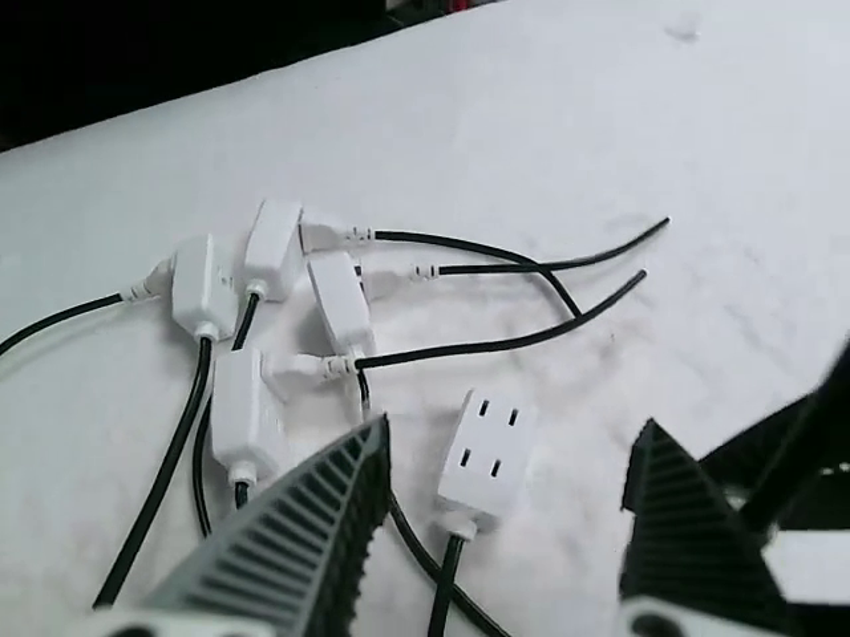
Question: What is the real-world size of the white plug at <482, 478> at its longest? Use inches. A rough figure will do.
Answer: 2 in.

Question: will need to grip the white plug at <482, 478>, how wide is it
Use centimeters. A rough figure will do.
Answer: 3 cm.

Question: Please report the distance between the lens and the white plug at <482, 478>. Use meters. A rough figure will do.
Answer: 0.22 m.

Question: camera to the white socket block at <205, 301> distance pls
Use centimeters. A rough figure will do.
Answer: 27 cm.

